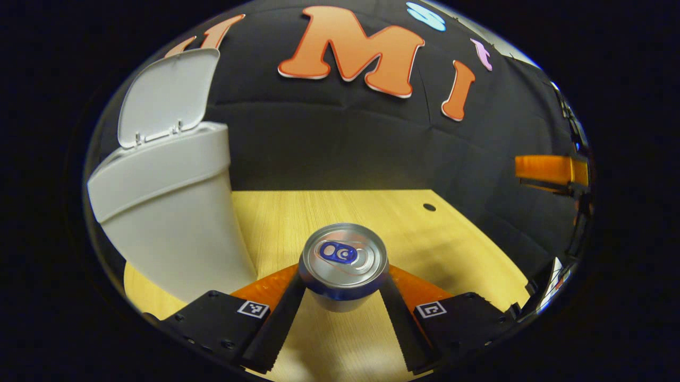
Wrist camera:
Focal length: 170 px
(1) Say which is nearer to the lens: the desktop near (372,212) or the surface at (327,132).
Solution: surface at (327,132)
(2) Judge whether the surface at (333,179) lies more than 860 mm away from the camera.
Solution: No.
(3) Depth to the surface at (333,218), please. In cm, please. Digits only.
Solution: 49.4
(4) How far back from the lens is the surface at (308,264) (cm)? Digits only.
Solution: 10.2
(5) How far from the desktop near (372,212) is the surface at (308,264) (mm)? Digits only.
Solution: 460
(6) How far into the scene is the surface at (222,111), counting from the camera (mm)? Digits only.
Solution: 303
